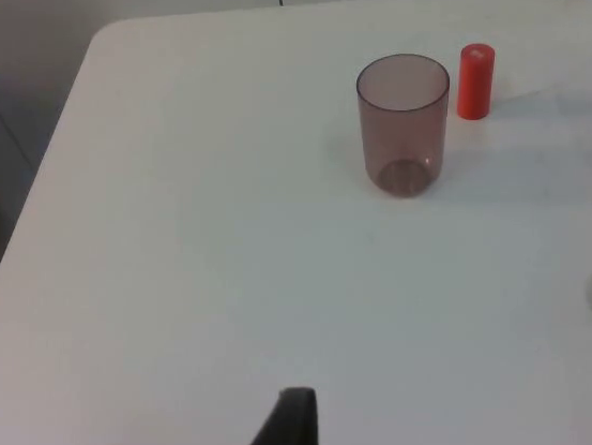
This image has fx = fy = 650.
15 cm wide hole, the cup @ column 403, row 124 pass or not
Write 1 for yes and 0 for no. 1
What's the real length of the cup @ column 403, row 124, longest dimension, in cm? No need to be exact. 11
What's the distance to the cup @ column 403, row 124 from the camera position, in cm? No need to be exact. 48
